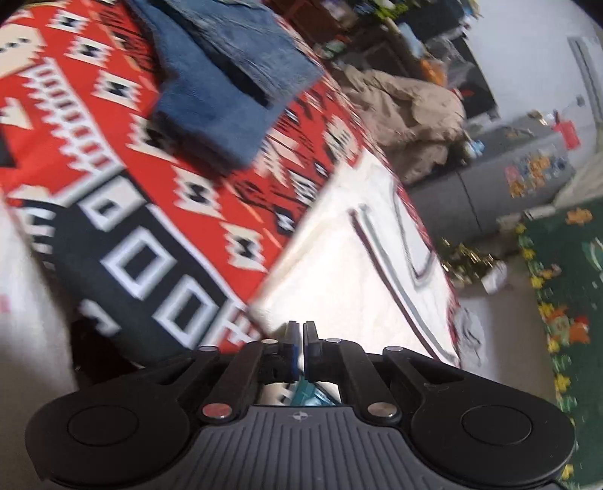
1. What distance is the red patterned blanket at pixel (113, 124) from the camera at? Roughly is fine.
111 millimeters
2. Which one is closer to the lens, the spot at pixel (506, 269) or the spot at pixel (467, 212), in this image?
the spot at pixel (506, 269)
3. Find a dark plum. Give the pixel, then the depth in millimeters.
I can't tell, because I don't see any dark plum.
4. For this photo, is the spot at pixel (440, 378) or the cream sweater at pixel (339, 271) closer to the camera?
the spot at pixel (440, 378)
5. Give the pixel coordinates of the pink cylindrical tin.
I don't see any pink cylindrical tin in this image.
